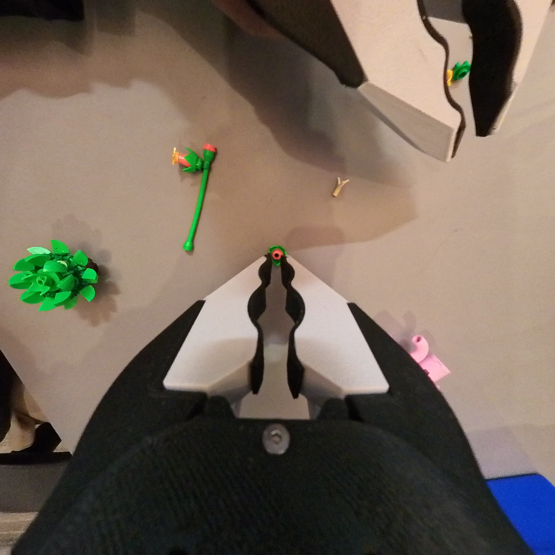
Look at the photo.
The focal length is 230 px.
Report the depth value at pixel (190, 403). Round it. ~0.06 metres
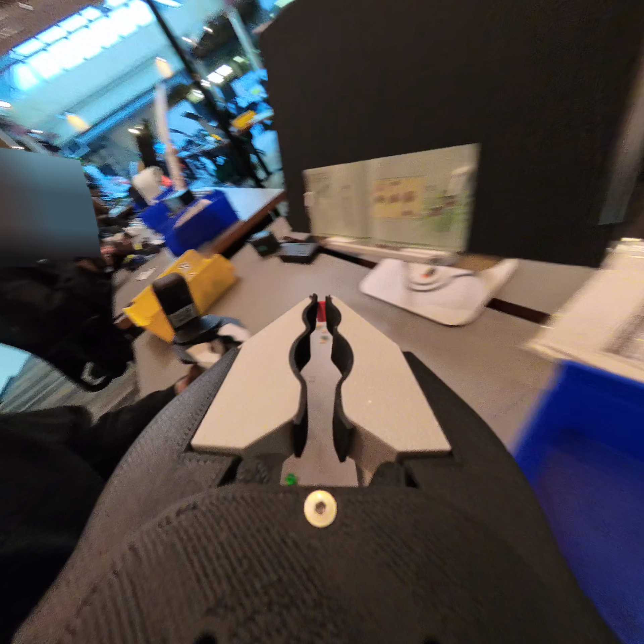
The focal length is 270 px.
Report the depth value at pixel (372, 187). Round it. ~0.35 metres
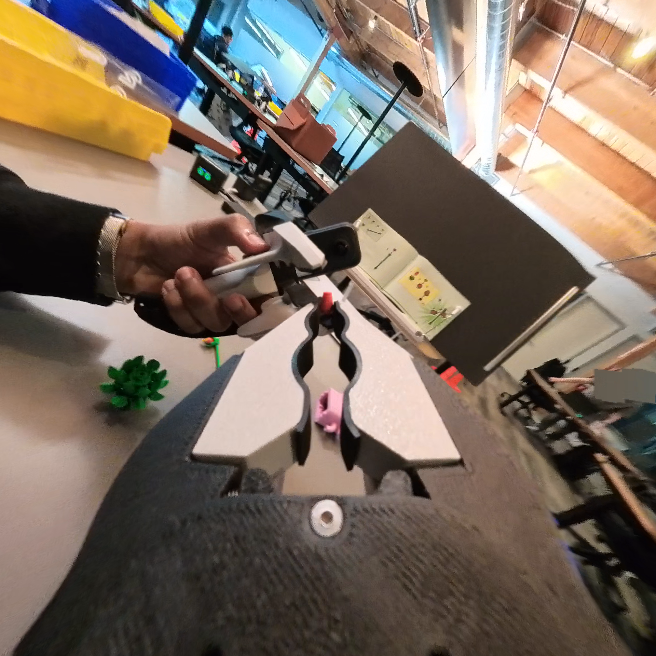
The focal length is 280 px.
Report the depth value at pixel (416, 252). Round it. ~0.53 metres
